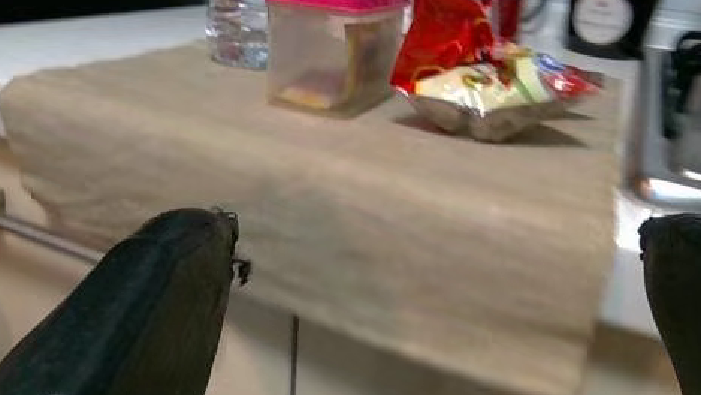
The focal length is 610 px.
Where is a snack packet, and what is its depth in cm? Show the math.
Position in the image: (480, 86)
Opposite edges: (409, 32), (547, 119)
Size in pixels = √((547 − 409)² + (119 − 32)²) = 163 px
True size ≈ 8.1 cm
Depth = focal length × true size / size in pixels = 610 × 8.1 / 163 = 30.3 cm
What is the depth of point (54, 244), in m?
0.353
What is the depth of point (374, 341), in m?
0.264
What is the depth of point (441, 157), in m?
0.283
